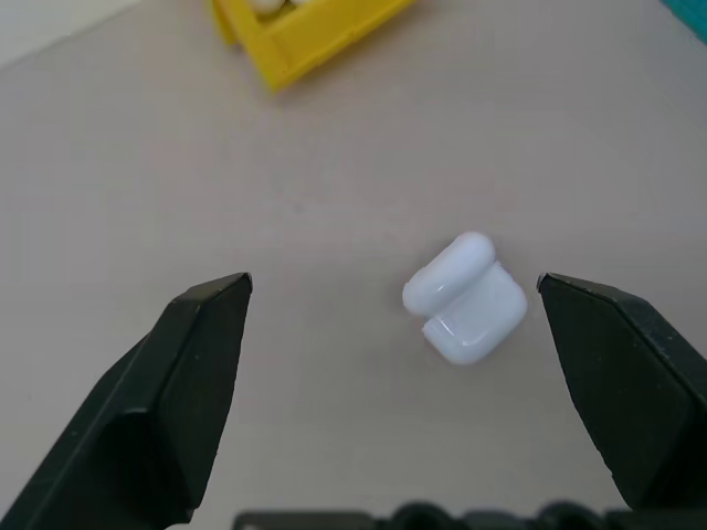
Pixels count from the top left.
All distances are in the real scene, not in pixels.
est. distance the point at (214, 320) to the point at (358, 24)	193 mm
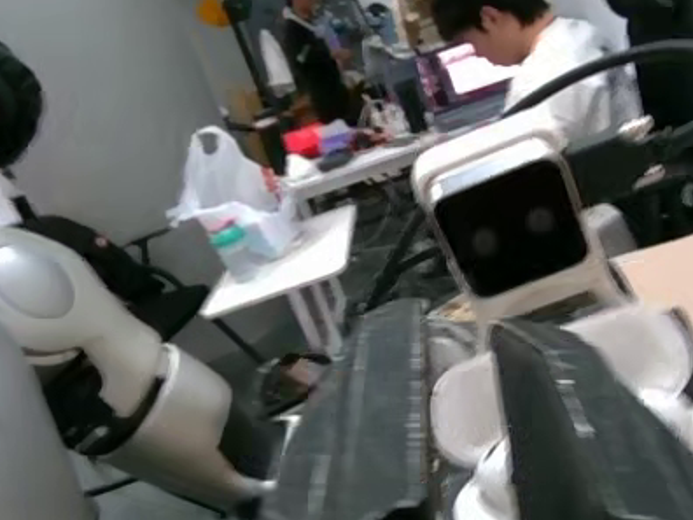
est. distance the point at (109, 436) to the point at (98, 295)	67 mm
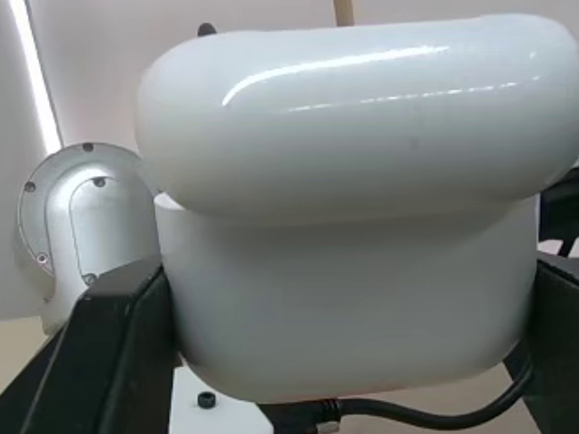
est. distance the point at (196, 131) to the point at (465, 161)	28 mm
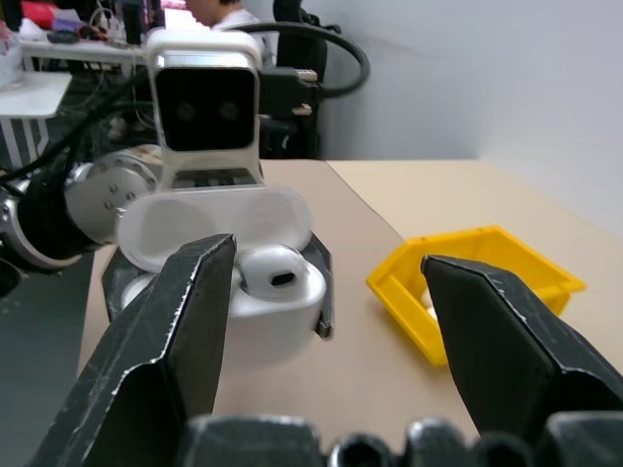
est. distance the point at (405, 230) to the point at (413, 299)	205 mm
